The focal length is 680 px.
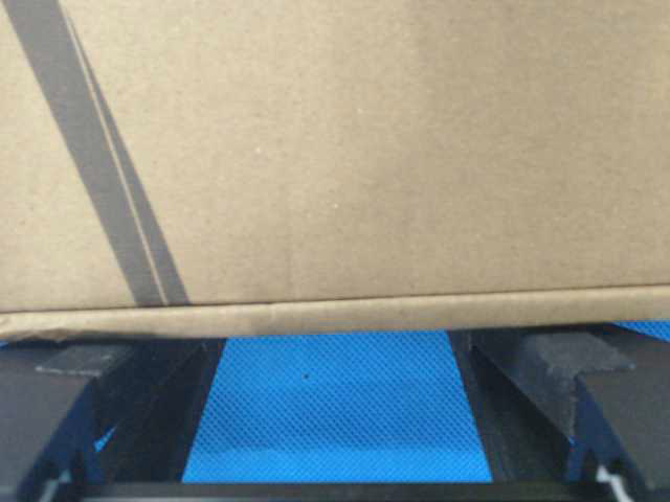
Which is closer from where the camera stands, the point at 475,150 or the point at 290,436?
the point at 475,150

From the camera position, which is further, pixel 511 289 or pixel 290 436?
pixel 290 436

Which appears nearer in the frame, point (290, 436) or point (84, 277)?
point (84, 277)

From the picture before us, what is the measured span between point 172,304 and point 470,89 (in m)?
0.05

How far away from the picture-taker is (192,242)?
0.09 m

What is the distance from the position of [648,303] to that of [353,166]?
0.04 metres

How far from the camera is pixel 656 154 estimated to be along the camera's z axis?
8.4 cm

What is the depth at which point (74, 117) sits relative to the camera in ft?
0.27

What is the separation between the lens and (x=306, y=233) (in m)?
0.09

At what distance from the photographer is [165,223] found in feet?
0.29

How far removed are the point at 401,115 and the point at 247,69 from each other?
1.9 cm

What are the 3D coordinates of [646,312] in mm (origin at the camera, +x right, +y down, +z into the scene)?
(43, 7, 93)

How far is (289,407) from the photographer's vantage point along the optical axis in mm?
189

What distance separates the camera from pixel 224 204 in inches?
3.43

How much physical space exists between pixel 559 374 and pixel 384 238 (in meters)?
0.03

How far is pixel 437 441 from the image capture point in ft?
0.63

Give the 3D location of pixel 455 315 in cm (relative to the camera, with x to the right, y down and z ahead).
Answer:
(1.7, 0.8, 9.4)

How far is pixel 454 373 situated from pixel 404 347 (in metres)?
0.02

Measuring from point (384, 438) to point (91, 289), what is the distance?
11.8 centimetres

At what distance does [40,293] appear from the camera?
0.10 metres

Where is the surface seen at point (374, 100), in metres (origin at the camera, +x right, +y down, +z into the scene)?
(0.005, -0.019, 0.080)
